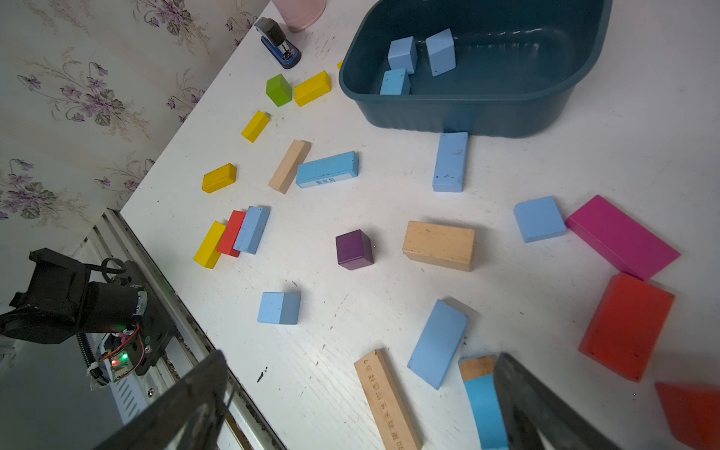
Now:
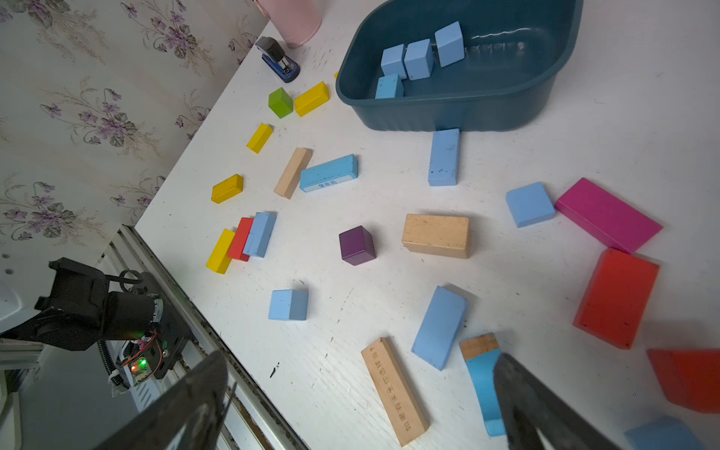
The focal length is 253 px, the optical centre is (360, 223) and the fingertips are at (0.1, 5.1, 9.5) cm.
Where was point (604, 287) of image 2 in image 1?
[614, 314]
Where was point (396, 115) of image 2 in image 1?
[401, 113]
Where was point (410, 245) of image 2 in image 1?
[411, 254]
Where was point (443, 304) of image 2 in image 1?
[443, 319]
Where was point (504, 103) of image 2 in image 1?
[517, 109]
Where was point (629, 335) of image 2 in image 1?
[639, 368]
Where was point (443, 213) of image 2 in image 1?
[447, 222]
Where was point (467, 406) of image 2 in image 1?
[463, 428]
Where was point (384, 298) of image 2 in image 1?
[381, 307]
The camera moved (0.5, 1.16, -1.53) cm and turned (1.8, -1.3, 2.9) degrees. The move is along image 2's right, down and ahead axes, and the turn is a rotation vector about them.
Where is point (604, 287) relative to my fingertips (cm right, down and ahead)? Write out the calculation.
In image 1: (614, 314)
Lens distortion: small
Without the rotation = (614, 314) rotated by (-1.8, 1.3, -2.9) degrees = (633, 312)
Parallax in x = 633 - 604 = 29 px
Pixels from centre = 633 - 360 = 273 px
Depth = (focal length × move right - pixels from centre × move ahead) / parallax = (253 × 0.5 - 273 × (-1.53)) / 29 = (126.5 - (-417.69)) / 29 = 544.19 / 29 = 18.8 cm
Right of the camera ≈ 18.1 cm
Down from the camera ≈ 4.5 cm
Offset = (right, down, depth) - fingertips = (18.1, 4.5, 18.8) - (0.1, 5.1, 9.5) = (18.0, -0.6, 9.3) cm
Would the fingertips close on that exact spot? no
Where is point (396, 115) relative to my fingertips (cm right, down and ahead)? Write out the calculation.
In image 1: (401, 113)
Lens distortion: small
Without the rotation = (401, 113) rotated by (-1.8, 1.3, -2.9) degrees = (401, 120)
Parallax in x = 401 - 396 = 5 px, too small to triangulate
Estimated depth ≈ 30.0 cm
Right of the camera ≈ 4.2 cm
Down from the camera ≈ -11.9 cm
Offset = (right, down, depth) - fingertips = (4.2, -11.9, 30.0) - (0.1, 5.1, 9.5) = (4.1, -17.0, 20.5) cm
Would the fingertips close on that exact spot? no
